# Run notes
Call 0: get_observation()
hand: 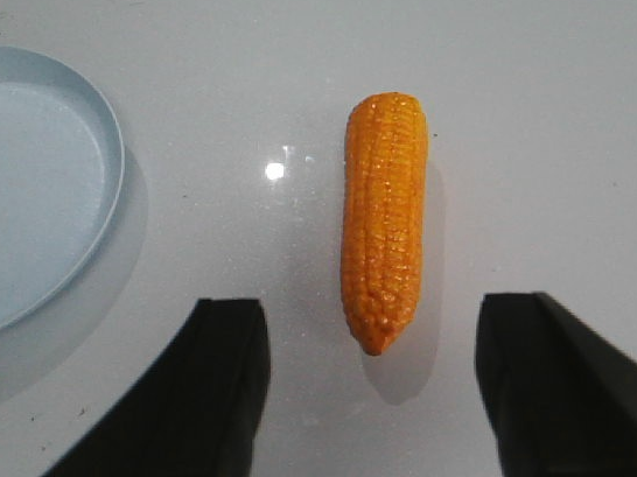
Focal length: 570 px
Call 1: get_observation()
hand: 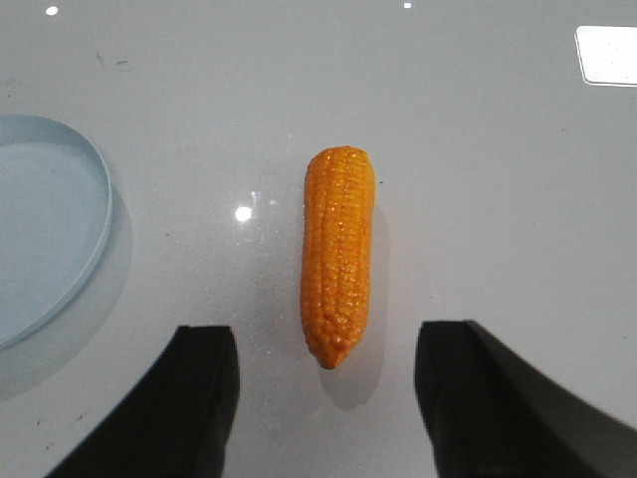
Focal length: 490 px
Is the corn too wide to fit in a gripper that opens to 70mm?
no

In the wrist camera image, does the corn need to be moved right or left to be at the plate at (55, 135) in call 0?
left

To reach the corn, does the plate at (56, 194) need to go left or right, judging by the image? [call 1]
right

